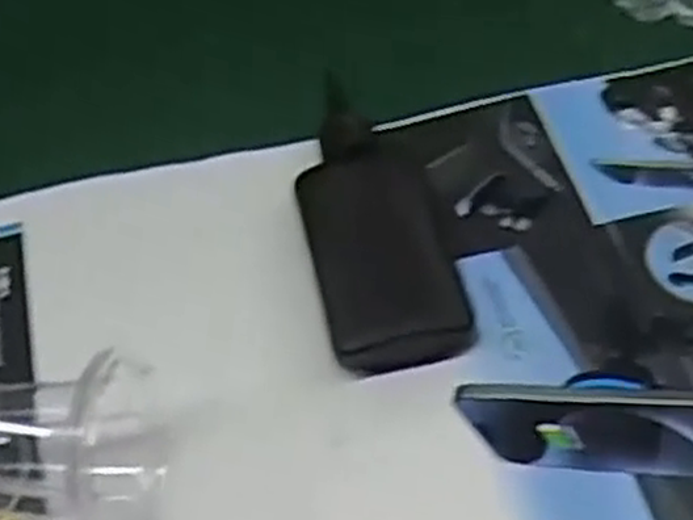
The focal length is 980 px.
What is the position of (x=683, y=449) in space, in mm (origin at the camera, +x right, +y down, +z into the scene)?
(122, 69, 352)

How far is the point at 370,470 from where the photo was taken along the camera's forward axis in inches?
14.05

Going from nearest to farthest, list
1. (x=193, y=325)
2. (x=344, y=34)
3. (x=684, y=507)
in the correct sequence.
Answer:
1. (x=684, y=507)
2. (x=193, y=325)
3. (x=344, y=34)

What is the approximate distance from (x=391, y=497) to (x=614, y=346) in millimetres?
105

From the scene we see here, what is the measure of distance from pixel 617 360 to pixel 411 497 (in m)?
0.096

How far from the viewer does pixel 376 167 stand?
16.44 inches

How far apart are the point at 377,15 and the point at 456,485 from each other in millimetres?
286

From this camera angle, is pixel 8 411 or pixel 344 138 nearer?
pixel 8 411

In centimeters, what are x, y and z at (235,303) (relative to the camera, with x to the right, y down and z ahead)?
(-4.4, 1.7, 38.8)

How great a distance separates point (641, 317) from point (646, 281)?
1.7 cm

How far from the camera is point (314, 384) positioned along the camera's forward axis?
37.4 centimetres

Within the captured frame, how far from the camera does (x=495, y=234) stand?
0.407 m

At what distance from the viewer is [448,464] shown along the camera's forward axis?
0.354m

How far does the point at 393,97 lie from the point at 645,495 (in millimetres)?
283

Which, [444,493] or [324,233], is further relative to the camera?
[324,233]

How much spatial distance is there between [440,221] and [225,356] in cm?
10.5

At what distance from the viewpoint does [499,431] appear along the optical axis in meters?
0.358

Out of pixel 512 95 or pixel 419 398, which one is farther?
pixel 512 95

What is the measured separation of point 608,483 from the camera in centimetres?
34.5

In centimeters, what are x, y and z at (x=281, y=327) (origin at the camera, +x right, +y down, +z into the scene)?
(-2.5, 2.6, 38.4)

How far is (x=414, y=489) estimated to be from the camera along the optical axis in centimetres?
35.1

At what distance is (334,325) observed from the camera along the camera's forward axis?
0.367 metres

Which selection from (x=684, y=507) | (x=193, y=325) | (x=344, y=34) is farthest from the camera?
(x=344, y=34)
